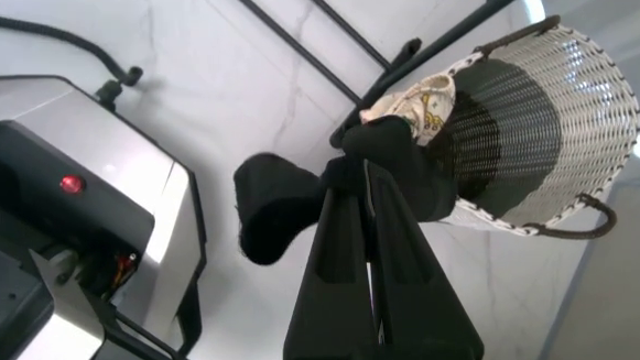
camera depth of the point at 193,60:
85 cm
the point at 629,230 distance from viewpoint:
112 cm
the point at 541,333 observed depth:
109 cm
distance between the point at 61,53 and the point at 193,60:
27 cm
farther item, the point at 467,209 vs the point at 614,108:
the point at 614,108
